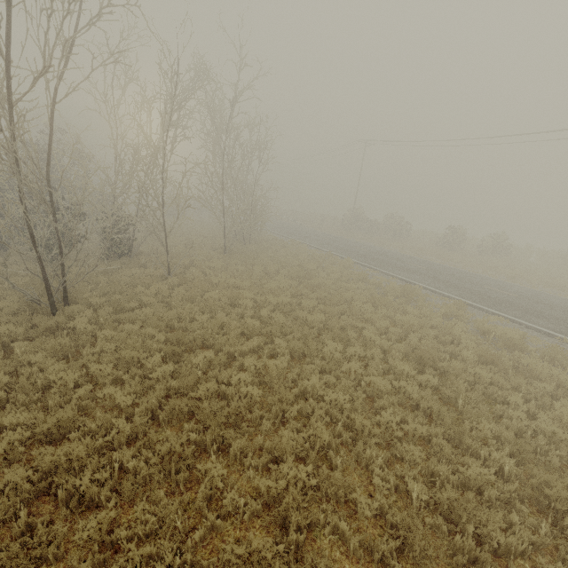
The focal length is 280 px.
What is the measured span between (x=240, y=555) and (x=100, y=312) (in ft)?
27.4

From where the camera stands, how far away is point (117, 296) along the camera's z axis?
37.4 feet

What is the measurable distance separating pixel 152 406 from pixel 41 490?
199cm

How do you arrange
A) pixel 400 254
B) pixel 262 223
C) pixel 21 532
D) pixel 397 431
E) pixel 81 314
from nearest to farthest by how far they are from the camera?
pixel 21 532, pixel 397 431, pixel 81 314, pixel 262 223, pixel 400 254

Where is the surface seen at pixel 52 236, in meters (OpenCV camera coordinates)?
(-12.12, -2.49, 14.88)

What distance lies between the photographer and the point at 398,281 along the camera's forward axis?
17.5 m

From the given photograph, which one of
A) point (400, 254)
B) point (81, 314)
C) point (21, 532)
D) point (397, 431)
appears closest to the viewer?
point (21, 532)

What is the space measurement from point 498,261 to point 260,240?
2087 cm

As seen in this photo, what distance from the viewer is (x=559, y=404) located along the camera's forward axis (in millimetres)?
7160

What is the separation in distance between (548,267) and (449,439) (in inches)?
1079

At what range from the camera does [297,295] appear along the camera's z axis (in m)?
13.9

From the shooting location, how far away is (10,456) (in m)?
4.91

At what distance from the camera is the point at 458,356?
955 cm

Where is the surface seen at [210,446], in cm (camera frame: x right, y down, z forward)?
(-138, 308, 536)

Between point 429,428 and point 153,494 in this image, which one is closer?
point 153,494

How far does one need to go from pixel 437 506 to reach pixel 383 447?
1.23 metres

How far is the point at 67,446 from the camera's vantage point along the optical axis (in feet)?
15.8

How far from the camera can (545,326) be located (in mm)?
12055

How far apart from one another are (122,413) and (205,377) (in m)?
2.00

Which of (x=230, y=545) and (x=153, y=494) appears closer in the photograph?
(x=230, y=545)

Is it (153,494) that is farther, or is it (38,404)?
(38,404)

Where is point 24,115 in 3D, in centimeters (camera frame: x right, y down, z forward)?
(-793, -514, 867)
